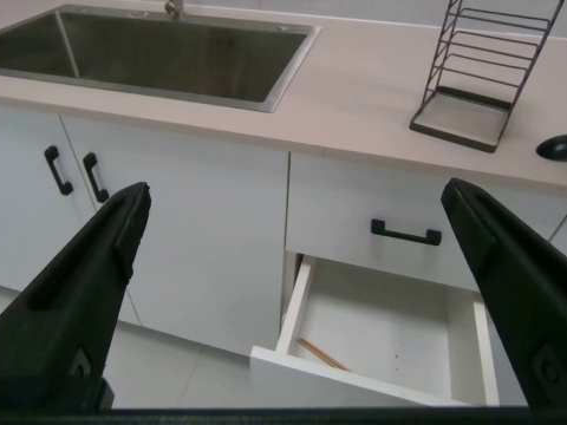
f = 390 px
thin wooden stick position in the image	320,352
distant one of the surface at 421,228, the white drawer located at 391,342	The white drawer located at 391,342.
